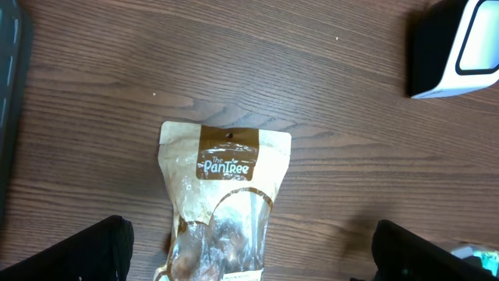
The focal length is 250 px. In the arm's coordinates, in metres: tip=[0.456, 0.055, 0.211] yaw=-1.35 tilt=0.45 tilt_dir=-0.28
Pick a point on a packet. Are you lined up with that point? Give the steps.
Packet: at (224, 164)
Where the gripper would land: (209, 160)
Error right in the image ≈ 0.017 m
Error up in the image ≈ -0.005 m
Image right, in the arm's axes = (cos(yaw), sin(yaw)) = (cos(-1.35), sin(-1.35)) = (0.219, -0.976)
Image up, in the arm's axes = (-sin(yaw), cos(yaw)) = (0.976, 0.219)
Move = error right * image right + error up * image up = 0.017 * (0.219, -0.976) + (-0.005) * (0.976, 0.219) = (-0.001, -0.018) m
New position = tip + move = (0.456, 0.055) + (-0.001, -0.018) = (0.455, 0.037) m
Length of the move = sqrt((-0.001)^2 + (-0.018)^2) = 0.018 m
Lined up (within 0.02 m)? 0.018 < 0.02, so yes
